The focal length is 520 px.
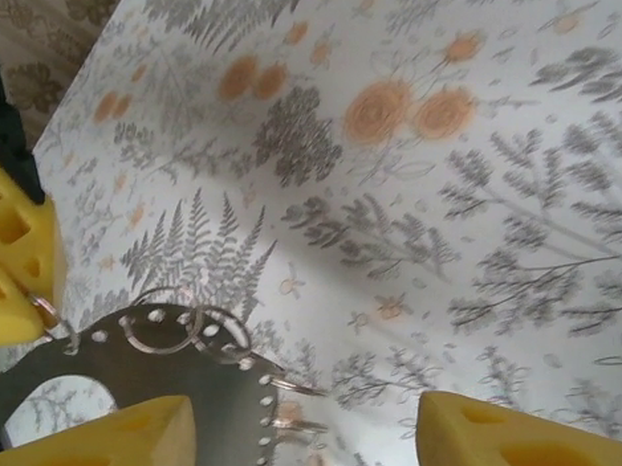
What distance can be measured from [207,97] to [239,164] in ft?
0.308

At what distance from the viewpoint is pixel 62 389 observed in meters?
0.367

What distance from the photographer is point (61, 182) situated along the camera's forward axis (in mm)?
524

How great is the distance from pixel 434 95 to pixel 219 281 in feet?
0.518

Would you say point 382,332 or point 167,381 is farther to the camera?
point 382,332

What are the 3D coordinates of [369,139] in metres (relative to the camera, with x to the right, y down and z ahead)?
(0.031, -0.050, 0.274)

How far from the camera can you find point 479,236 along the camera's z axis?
0.700 feet

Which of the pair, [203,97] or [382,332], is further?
[203,97]

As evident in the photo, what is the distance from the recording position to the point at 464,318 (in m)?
0.204

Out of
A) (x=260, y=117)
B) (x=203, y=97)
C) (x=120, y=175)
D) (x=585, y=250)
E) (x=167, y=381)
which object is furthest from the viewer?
(x=120, y=175)

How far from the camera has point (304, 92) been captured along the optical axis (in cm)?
32.6

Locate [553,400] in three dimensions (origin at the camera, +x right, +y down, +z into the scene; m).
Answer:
(0.081, 0.056, 0.174)

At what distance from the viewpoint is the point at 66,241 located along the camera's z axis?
1.513 ft

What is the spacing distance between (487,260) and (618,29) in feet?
0.358

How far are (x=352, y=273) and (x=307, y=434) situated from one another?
0.245 feet

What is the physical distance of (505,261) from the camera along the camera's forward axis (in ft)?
0.665

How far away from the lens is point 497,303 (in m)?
0.198

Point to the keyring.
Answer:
(223, 461)
